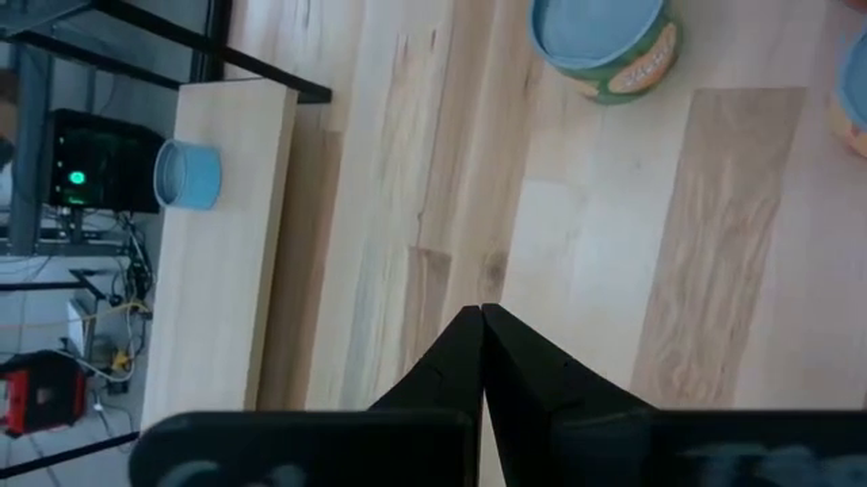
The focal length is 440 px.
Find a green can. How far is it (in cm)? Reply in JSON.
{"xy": [610, 41], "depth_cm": 19.9}
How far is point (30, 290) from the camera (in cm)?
248.8
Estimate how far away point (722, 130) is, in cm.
22.0
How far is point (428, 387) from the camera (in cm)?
6.4
